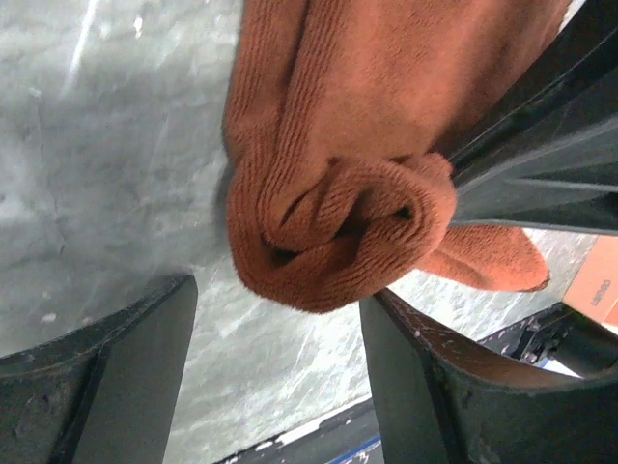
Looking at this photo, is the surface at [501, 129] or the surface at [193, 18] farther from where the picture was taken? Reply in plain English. The farther one is the surface at [501, 129].
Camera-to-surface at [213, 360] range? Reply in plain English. Estimated at 7.0 inches.
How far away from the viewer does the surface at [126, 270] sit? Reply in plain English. It's 5.2 inches away.
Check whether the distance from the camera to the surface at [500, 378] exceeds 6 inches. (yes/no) No
